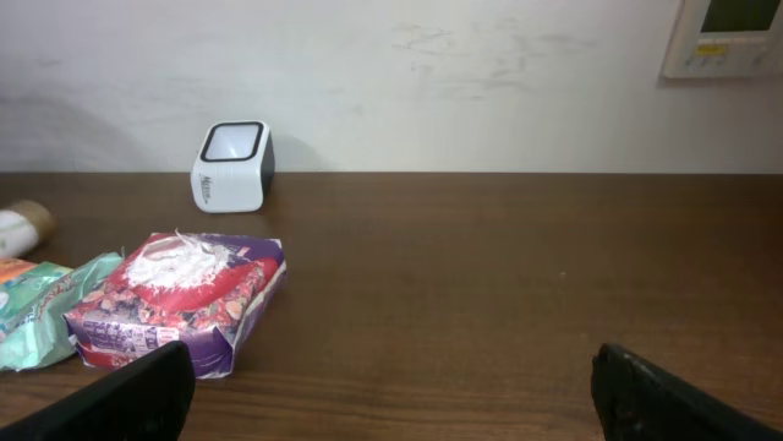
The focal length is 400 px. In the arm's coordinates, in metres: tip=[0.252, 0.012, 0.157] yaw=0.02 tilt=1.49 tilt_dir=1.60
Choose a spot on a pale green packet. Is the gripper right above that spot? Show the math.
Pale green packet: at (37, 344)
Where the gripper would land: below the picture
Gap right in the picture ≈ -0.256 m
Gap up in the picture ≈ 0.134 m
Picture right, in the arm's axes = (cos(yaw), sin(yaw)) = (cos(0.02), sin(0.02)) = (1.000, 0.020)
Picture up, in the arm's axes = (-sin(yaw), cos(yaw)) = (-0.020, 1.000)
Move = gap right · picture right + gap up · picture up = -0.256 · (1.000, 0.020) + 0.134 · (-0.020, 1.000) = (-0.259, 0.129) m
Goal = tip + move = (0.252, 0.012) + (-0.259, 0.129) = (-0.007, 0.141) m
Distance to move = √((-0.259)² + 0.129²) = 0.289 m
Lined up (within 0.02 m)? 0.289 ≥ 0.02, so no
